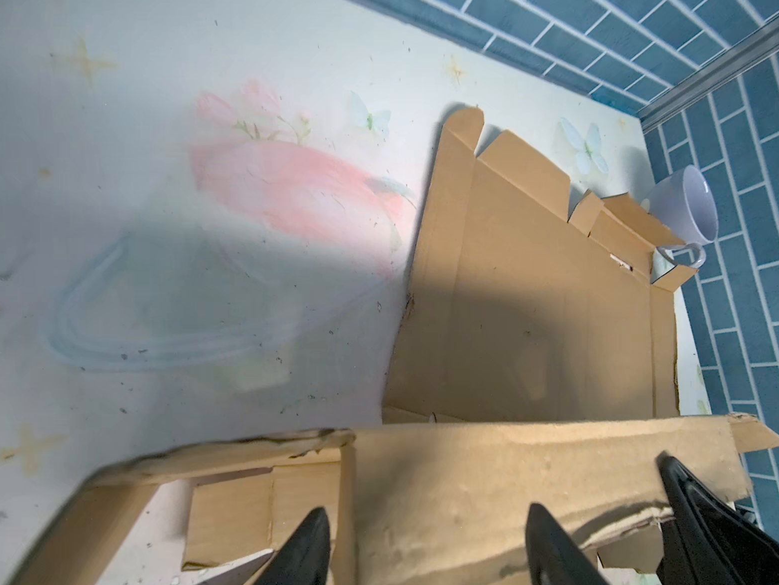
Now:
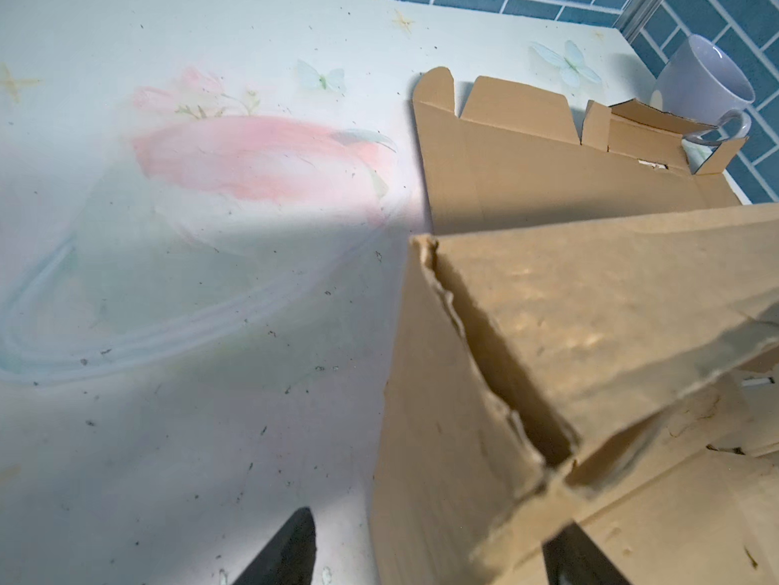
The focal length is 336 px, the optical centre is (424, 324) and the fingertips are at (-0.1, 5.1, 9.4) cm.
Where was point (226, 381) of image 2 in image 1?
[235, 394]
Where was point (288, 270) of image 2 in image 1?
[303, 305]
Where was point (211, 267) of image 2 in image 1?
[240, 290]
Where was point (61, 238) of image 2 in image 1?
[117, 238]
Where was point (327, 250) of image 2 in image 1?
[338, 292]
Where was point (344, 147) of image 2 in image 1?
[374, 195]
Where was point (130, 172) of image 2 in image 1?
[184, 182]
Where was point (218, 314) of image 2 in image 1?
[239, 334]
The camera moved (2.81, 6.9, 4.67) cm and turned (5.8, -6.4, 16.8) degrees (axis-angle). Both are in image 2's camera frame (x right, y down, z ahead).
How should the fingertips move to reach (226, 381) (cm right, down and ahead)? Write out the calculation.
Match in image 1: (235, 394)
Lens distortion: small
Without the rotation = (235, 394) rotated by (-5.8, 6.4, -16.8) degrees = (308, 471)
Parallax in y = 471 − 381 = 90 px
Pixels from centre = 471 − 324 = 147 px
Depth = (focal length × move down − pixels from centre × move ahead) ÷ parallax = (336 × 6.9 − 147 × 4.67) ÷ 90 = (2318.4 − 686.49) ÷ 90 = 1631.91 ÷ 90 = 18.1 cm
Right of the camera ≈ -10.6 cm
Down from the camera ≈ 2.8 cm
Offset = (right, down, depth) − fingertips = (-10.6, 2.8, 18.1) − (-0.1, 5.1, 9.4) = (-10.5, -2.3, 8.7) cm
Would closing now pinch that exact spot? no
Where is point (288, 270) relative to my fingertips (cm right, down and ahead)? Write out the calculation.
Match in image 1: (303, 305)
Lens distortion: small
Without the rotation = (303, 305) rotated by (-5.8, 6.4, -16.8) degrees = (348, 368)
Parallax in y = 368 − 270 = 98 px
Pixels from centre = 368 − 324 = 44 px
Depth = (focal length × move down − pixels from centre × move ahead) ÷ parallax = (336 × 6.9 − 44 × 4.67) ÷ 98 = (2318.4 − 205.48) ÷ 98 = 2112.92 ÷ 98 = 21.6 cm
Right of the camera ≈ -8.8 cm
Down from the camera ≈ -3.3 cm
Offset = (right, down, depth) − fingertips = (-8.8, -3.3, 21.6) − (-0.1, 5.1, 9.4) = (-8.7, -8.4, 12.2) cm
Would closing now pinch that exact spot? no
